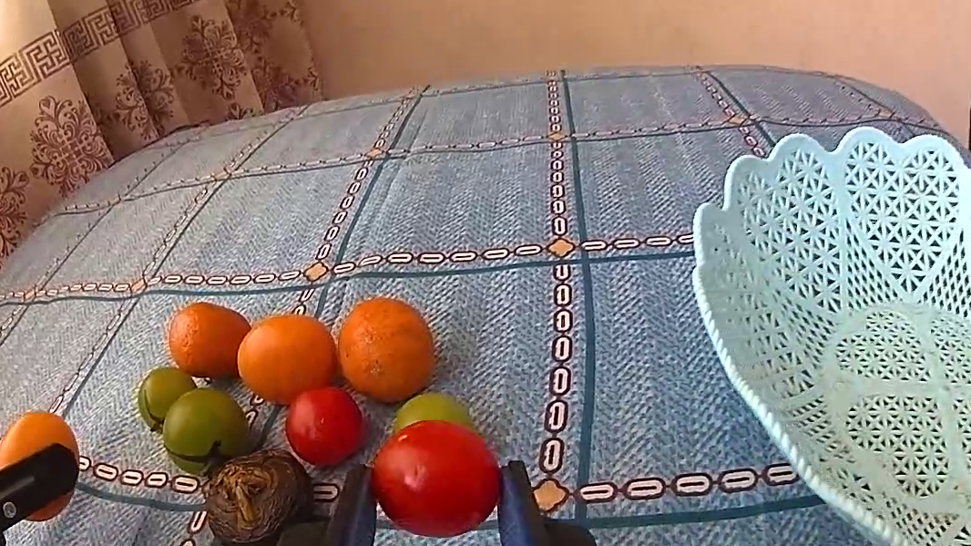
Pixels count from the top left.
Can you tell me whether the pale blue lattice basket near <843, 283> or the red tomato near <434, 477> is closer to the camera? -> The red tomato.
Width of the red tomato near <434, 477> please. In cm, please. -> Roughly 2.7 centimeters.
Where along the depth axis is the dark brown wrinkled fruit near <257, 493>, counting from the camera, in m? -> Roughly 0.177 meters.
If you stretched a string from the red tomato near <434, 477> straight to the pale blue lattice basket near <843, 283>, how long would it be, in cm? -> Roughly 20.2 centimeters.
